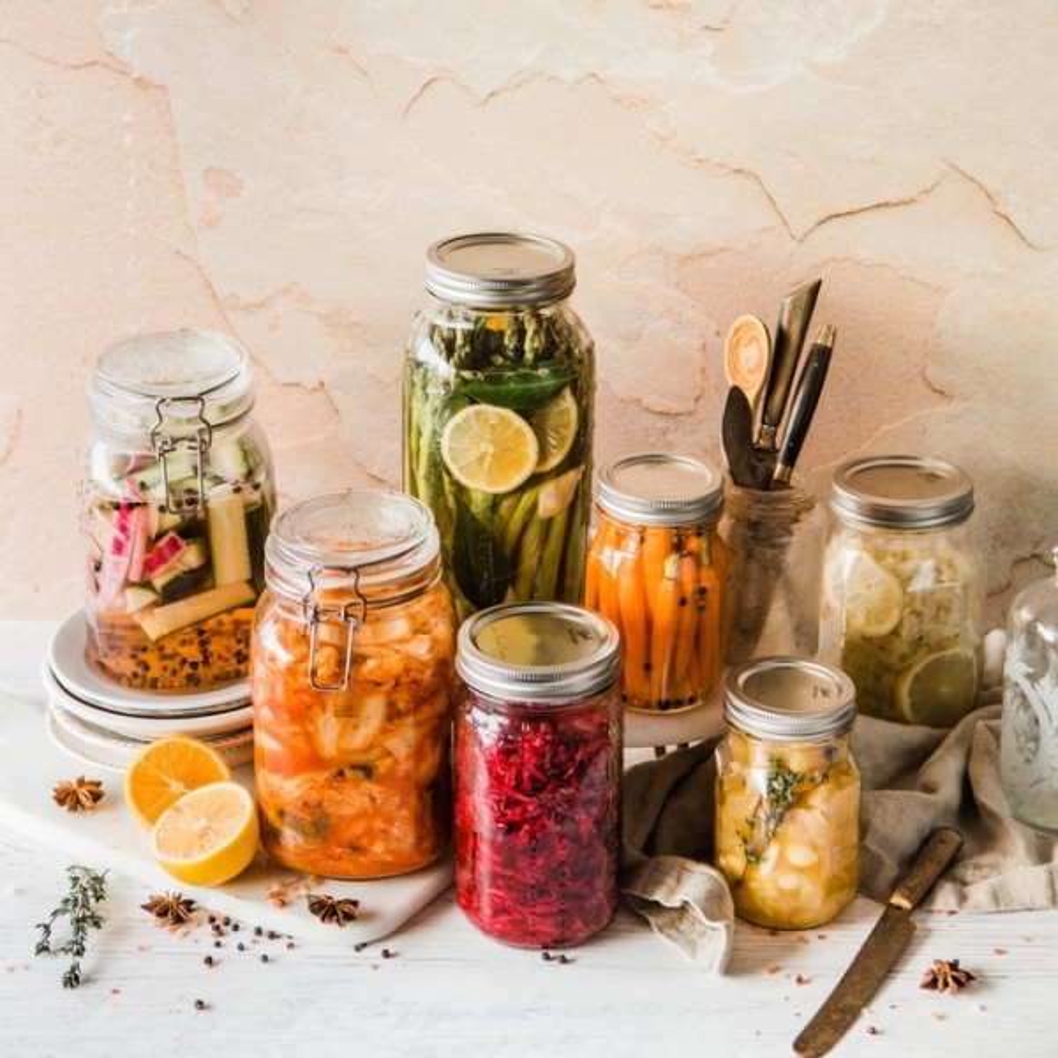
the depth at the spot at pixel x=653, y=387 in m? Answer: 1.74
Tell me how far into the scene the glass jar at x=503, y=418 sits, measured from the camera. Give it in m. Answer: 1.56
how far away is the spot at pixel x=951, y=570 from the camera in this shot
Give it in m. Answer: 1.61
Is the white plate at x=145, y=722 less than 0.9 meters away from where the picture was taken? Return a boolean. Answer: false
